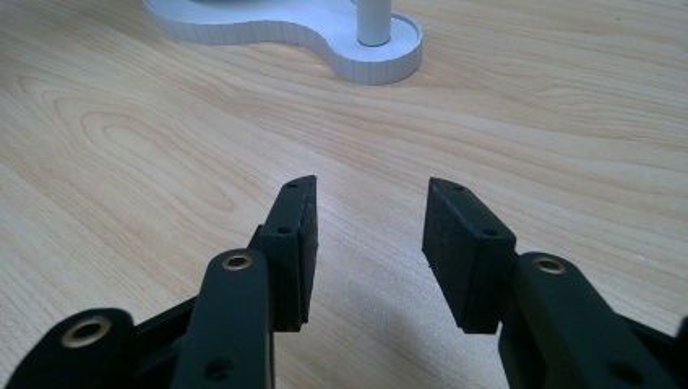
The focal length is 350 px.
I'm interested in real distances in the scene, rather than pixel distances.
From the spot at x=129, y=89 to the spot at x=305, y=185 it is 186 mm.
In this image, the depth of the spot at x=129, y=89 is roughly 220 mm.
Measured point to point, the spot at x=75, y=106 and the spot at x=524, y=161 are 256 mm apart.
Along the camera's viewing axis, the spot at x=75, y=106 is 213 mm out.
